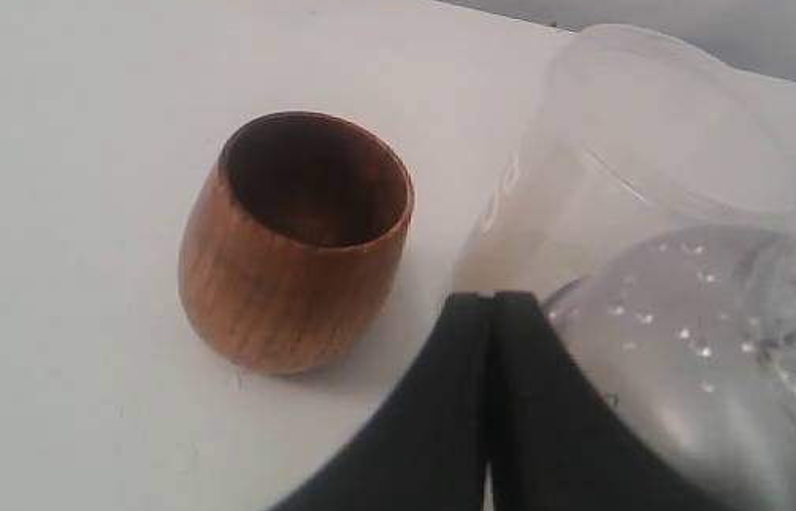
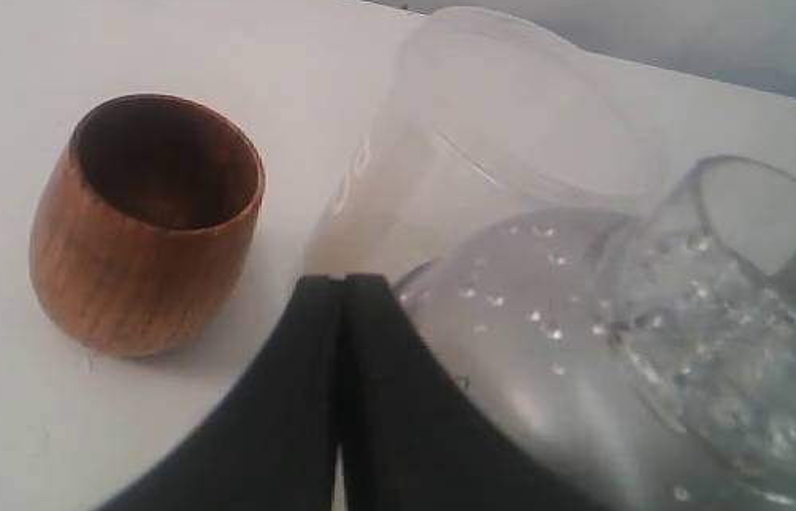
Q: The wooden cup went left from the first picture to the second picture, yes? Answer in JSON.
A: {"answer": "yes"}
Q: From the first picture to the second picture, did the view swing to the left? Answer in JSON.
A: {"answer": "no"}
